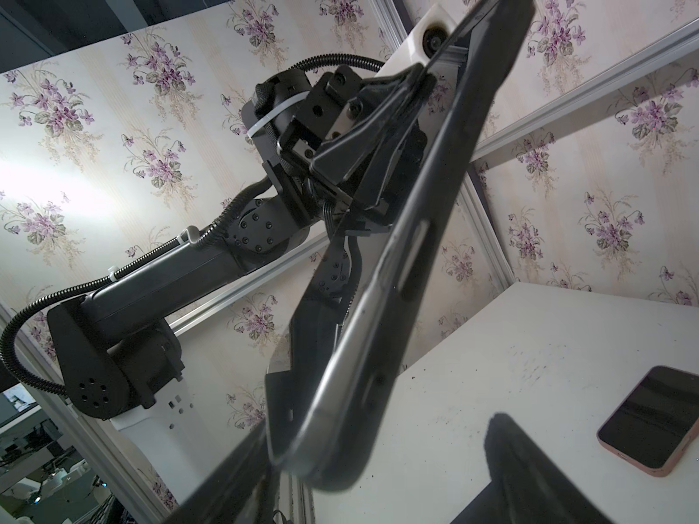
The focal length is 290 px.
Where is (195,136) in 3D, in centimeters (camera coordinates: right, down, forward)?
(-34.2, -26.7, 70.8)

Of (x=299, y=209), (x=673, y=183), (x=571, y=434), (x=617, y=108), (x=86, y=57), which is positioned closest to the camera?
(x=299, y=209)

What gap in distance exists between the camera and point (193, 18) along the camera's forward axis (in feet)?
2.28

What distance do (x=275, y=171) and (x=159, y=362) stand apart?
0.27 metres

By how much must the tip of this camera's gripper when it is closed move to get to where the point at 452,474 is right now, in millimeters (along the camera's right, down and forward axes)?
(150, 258, 347)

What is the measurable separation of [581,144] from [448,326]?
53.7 cm

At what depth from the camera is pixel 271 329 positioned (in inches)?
29.93

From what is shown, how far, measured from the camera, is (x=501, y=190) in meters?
0.79

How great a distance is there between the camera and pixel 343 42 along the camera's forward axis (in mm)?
769

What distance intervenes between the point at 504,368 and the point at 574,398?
0.14 m

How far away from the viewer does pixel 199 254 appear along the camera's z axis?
304mm

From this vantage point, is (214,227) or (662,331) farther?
(662,331)

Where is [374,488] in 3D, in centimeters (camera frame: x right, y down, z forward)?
(4.5, 36.5, 50.8)

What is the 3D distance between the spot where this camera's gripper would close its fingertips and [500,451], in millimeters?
37

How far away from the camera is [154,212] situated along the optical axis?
2.292 ft

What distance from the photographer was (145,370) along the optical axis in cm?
37.0

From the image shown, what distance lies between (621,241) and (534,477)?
69.2 cm

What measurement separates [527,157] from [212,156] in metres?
0.74

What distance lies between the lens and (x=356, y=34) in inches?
30.46

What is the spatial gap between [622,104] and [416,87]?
56.8 cm

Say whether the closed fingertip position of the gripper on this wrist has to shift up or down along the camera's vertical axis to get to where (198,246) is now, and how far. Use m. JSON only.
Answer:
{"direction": "up", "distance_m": 0.063}

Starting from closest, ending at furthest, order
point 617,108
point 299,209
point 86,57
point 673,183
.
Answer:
point 299,209
point 673,183
point 617,108
point 86,57

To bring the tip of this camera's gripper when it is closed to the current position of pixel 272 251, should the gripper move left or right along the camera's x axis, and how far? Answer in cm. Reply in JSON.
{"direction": "left", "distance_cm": 8.2}

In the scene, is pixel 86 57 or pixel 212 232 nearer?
pixel 212 232

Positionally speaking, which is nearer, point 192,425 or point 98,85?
point 192,425

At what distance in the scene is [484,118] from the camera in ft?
0.25

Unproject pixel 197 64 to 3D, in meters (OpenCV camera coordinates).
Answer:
(-0.335, -0.415, 0.702)
